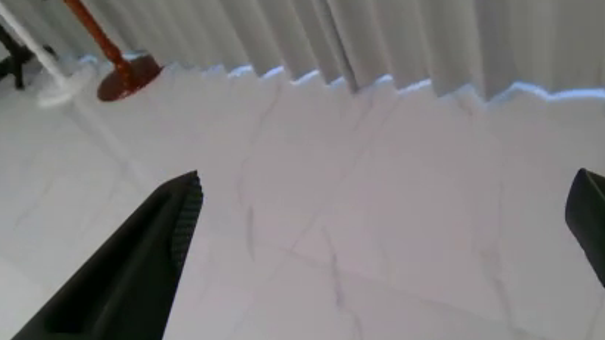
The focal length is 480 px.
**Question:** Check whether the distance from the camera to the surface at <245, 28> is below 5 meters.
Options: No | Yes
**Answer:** Yes

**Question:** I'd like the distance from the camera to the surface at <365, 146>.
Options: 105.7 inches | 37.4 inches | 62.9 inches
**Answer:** 62.9 inches

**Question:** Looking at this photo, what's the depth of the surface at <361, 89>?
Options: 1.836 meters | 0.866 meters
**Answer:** 1.836 meters

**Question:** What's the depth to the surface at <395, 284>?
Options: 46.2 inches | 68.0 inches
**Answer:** 46.2 inches

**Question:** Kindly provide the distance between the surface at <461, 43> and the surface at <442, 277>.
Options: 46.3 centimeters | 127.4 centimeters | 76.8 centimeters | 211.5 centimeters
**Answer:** 76.8 centimeters

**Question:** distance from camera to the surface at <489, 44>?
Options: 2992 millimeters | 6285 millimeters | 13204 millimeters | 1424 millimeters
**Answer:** 1424 millimeters

